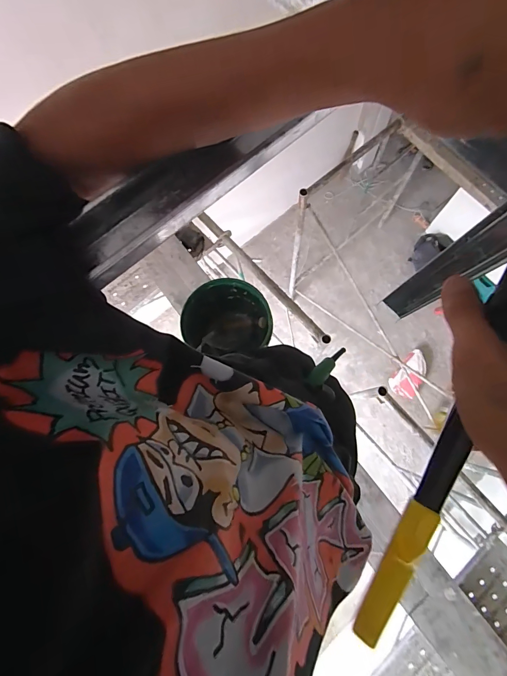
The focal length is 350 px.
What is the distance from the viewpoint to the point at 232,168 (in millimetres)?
245

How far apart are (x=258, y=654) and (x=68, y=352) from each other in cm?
21.7

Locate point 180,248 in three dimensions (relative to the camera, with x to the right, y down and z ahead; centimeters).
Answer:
(-31.5, -39.5, 151.7)

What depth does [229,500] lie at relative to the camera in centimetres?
25.0

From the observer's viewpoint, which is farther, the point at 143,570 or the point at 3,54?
the point at 3,54

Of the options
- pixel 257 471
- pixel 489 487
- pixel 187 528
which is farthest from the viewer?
pixel 489 487

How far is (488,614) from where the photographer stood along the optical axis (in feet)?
3.934

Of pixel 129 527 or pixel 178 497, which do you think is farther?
pixel 178 497

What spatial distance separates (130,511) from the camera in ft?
0.658

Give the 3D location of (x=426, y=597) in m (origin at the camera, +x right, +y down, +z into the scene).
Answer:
(0.630, 0.934, 1.244)

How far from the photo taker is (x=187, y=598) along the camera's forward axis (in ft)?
0.582

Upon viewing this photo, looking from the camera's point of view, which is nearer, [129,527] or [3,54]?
[129,527]

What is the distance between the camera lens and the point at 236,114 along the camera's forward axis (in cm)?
19.0

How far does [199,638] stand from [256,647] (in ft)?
0.153

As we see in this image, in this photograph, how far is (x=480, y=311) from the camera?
0.595 ft

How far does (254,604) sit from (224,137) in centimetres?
29.7

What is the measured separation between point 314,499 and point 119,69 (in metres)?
0.421

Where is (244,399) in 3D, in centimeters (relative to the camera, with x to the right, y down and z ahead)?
(-0.9, 6.2, 36.4)

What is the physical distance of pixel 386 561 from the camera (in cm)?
21.0

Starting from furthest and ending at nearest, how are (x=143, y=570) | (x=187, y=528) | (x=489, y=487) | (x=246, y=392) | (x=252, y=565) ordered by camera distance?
(x=489, y=487)
(x=246, y=392)
(x=252, y=565)
(x=187, y=528)
(x=143, y=570)

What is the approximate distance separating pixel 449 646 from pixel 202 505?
1.490 meters

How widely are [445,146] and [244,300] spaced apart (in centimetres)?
130.1

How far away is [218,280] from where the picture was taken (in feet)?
3.793
